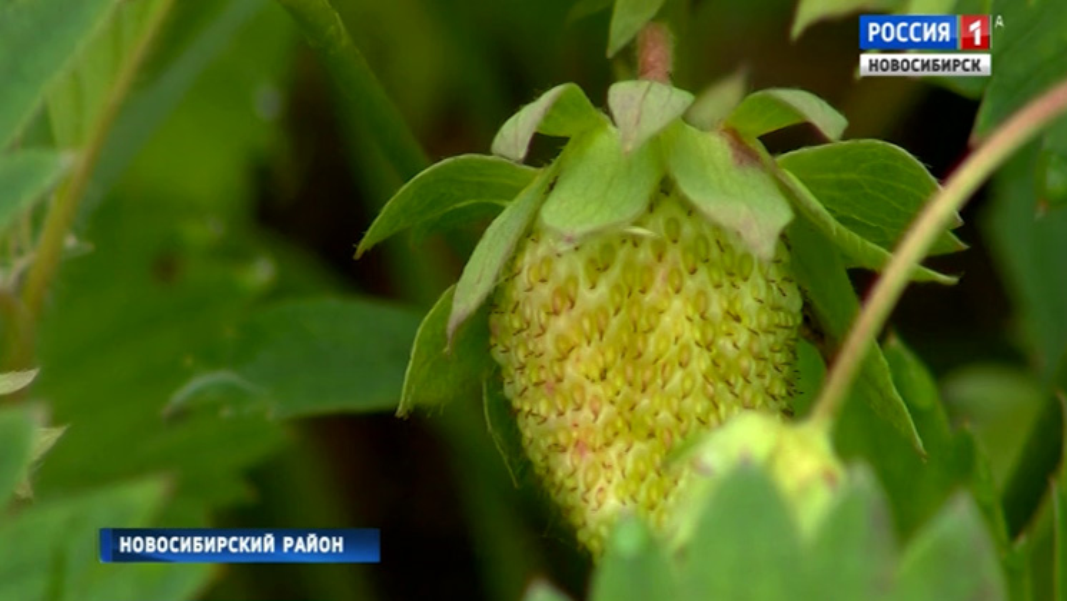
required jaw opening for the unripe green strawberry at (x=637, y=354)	2.2 cm.
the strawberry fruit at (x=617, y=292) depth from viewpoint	17.6 cm.
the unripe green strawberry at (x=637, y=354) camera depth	17.5 cm.
